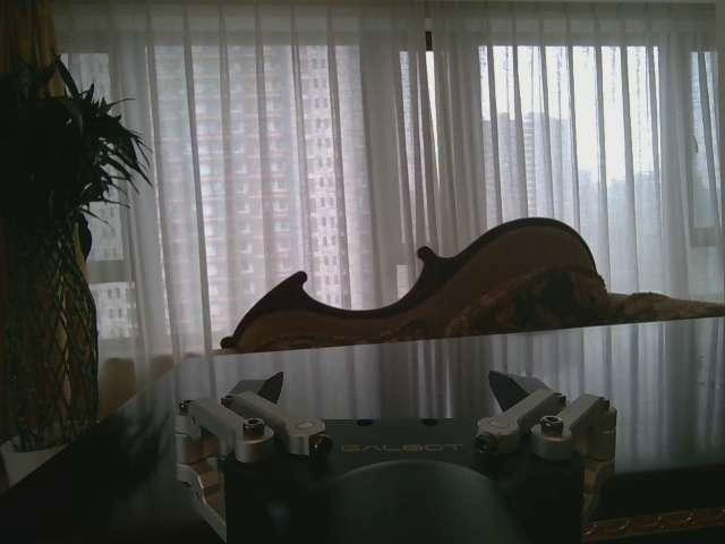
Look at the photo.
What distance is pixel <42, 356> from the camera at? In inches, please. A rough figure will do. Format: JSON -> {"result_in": 68}
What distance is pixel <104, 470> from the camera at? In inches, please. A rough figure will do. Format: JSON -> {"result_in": 12}
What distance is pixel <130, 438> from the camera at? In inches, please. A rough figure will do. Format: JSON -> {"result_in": 14}
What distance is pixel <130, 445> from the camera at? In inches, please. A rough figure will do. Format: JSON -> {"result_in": 14}
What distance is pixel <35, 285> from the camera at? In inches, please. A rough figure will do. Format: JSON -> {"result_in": 65}
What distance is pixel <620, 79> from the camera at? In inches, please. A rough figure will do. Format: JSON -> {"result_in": 105}
